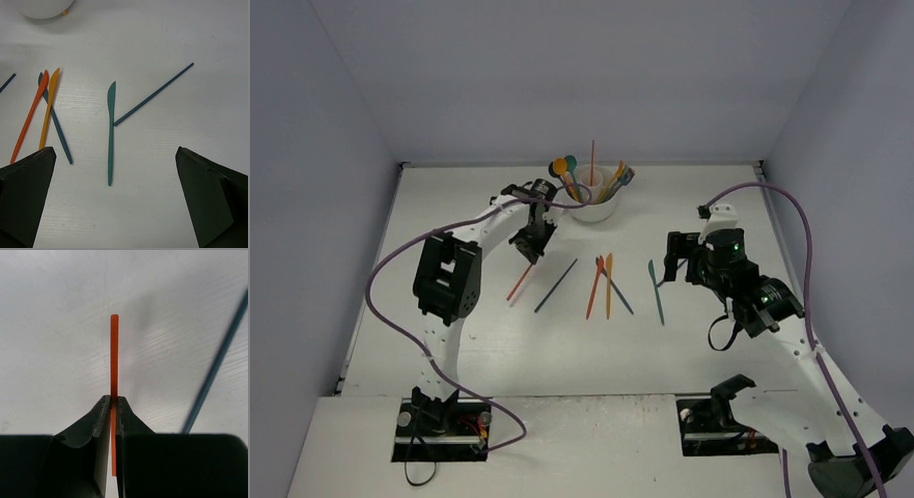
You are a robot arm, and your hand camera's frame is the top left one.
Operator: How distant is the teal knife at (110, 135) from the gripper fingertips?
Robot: Approximately 21.7 centimeters.
